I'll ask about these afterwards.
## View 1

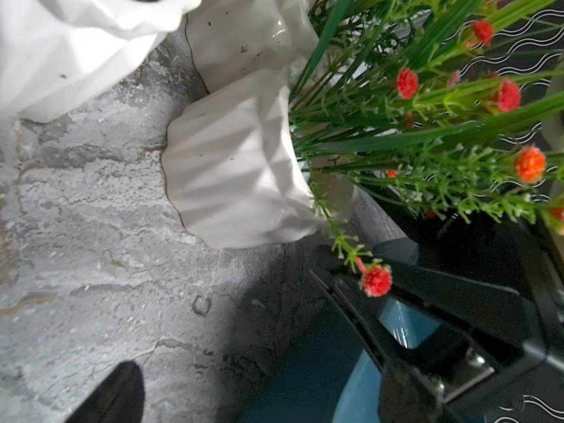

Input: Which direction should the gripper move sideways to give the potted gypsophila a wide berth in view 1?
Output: Left.
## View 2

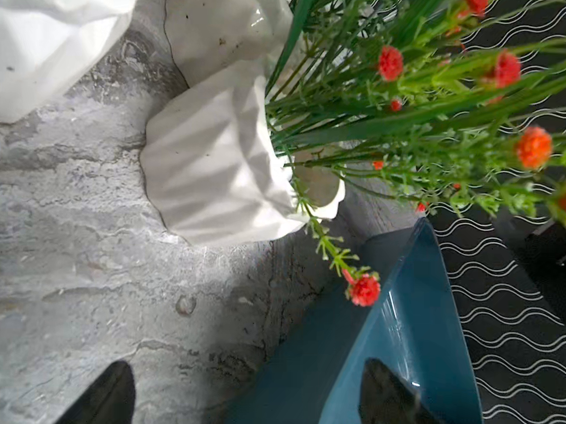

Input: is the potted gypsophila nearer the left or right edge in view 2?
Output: Right.
